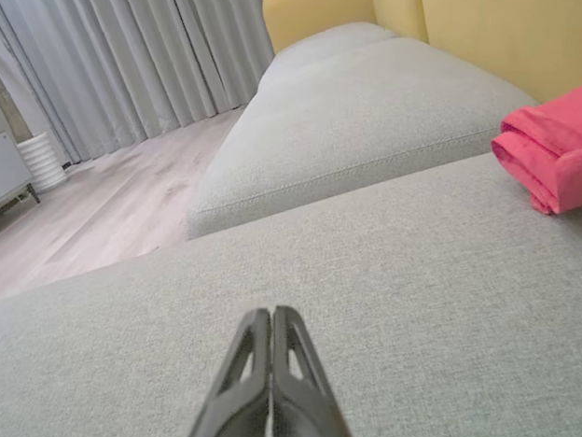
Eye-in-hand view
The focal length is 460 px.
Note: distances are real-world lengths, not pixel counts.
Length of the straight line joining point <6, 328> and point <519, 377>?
My estimate is 419mm.
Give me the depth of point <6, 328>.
Somewhere near 401mm.
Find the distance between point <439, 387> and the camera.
Close to 200mm.
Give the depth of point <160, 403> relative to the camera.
The camera is 240mm from point <160, 403>.
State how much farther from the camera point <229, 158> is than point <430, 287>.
It's 541mm farther away.
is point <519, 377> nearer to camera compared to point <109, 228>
yes
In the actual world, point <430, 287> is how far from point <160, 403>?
I'd say 166mm.
